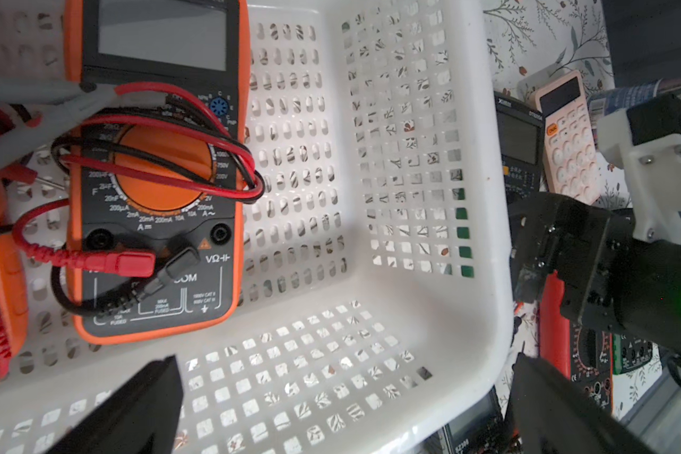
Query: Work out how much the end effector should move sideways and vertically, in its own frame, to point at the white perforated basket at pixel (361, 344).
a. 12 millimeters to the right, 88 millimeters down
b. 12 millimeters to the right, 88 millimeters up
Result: a
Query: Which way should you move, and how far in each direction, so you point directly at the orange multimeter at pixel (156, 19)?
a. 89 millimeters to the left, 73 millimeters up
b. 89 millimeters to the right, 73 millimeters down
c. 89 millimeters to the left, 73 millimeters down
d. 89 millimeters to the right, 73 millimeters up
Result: a
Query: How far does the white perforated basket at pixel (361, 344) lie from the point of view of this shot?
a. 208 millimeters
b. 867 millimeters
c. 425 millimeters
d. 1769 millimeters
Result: a
